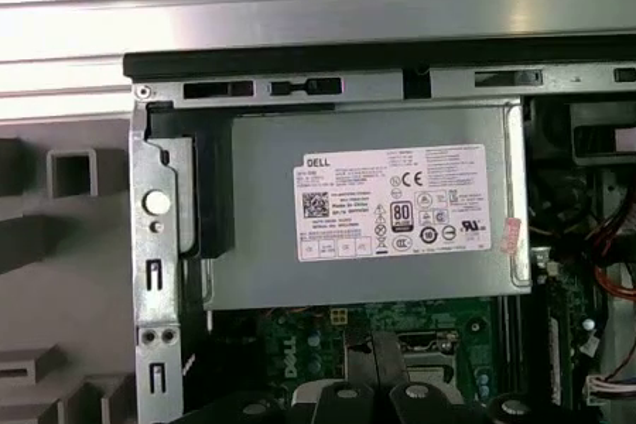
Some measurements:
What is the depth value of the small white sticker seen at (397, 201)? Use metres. 0.223m
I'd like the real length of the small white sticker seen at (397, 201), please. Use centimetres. 7.7cm
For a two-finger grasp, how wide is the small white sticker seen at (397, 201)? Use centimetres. 4.2cm
